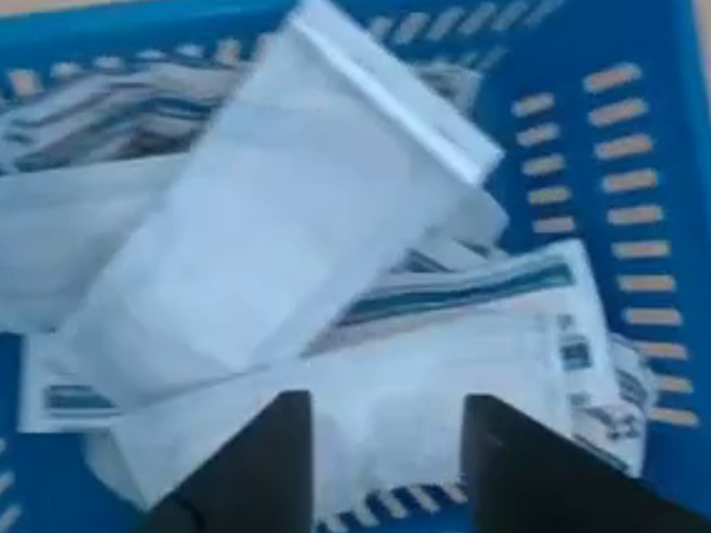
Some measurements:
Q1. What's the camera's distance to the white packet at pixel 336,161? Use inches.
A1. 5.2 inches

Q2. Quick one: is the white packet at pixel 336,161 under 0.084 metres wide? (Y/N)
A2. Y

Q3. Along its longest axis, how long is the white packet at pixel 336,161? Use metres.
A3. 0.077 metres

